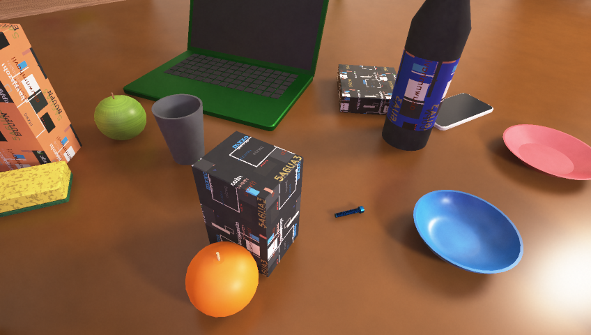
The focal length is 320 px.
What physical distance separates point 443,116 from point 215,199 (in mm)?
469

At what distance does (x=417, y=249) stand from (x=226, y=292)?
0.23m

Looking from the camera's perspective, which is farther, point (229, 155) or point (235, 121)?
point (235, 121)

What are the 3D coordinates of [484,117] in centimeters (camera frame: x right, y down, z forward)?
(36.1, -9.5, 60.4)

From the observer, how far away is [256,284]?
11.84 inches

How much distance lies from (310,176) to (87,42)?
72.4 cm

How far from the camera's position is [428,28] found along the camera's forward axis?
40.1cm

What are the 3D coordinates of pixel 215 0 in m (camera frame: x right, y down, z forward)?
(-0.180, -0.373, 0.709)

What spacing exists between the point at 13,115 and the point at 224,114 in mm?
279

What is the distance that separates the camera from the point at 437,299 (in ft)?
1.08

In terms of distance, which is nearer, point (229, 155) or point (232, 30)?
point (229, 155)

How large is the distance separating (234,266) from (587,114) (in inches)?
29.33

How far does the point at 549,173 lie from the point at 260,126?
0.44m

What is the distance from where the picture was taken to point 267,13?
2.227ft

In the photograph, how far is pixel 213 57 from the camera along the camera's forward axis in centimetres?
73.2

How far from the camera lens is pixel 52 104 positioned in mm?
431

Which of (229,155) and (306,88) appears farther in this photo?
(306,88)

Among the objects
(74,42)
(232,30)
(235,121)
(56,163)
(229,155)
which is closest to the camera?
(229,155)

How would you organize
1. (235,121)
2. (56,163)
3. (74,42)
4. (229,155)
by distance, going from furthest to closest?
(74,42), (235,121), (56,163), (229,155)

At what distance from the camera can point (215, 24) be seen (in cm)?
72.3

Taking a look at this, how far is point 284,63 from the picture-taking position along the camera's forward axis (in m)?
0.70

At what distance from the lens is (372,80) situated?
628 mm

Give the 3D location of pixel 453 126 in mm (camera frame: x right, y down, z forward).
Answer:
(284, -73, 571)
